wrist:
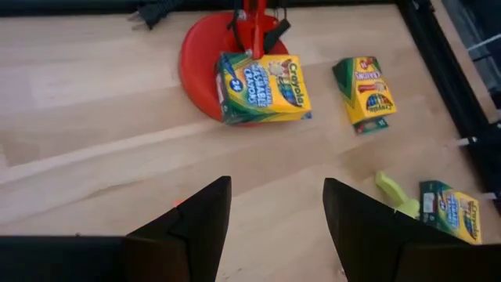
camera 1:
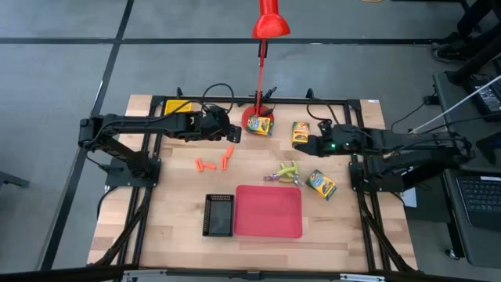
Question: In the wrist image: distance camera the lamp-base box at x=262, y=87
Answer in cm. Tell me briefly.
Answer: About 28.0cm.

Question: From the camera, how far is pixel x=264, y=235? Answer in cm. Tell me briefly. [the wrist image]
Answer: Looks like 28.9cm.

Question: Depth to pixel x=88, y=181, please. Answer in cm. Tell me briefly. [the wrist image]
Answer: 23.7cm, roughly.

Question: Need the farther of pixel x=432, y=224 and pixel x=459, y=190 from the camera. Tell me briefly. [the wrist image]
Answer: Probably pixel x=459, y=190.

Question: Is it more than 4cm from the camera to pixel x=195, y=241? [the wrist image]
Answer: Yep

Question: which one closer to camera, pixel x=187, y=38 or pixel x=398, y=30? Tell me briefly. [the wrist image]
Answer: Looks like pixel x=187, y=38.

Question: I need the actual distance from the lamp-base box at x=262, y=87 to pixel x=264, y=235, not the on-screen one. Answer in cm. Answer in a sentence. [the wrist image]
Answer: That's roughly 16.8cm.

